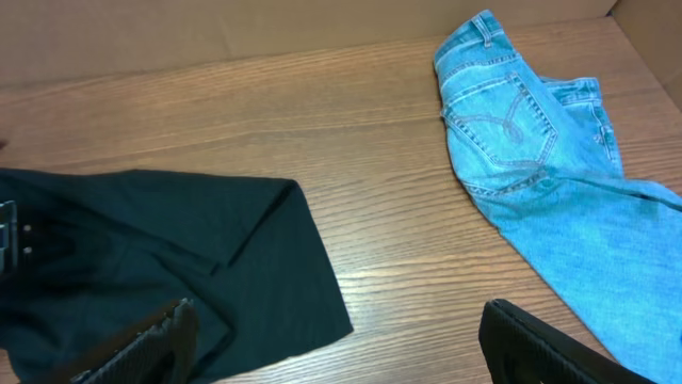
### Moving the black fabric near x=203, y=238 the least distance sideways to touch a side border, which border, left or right, would it touch?
Left.

### Suppose the right side of the image were blacked out. Would the part of the jeans near x=588, y=222 be hidden?
Yes.

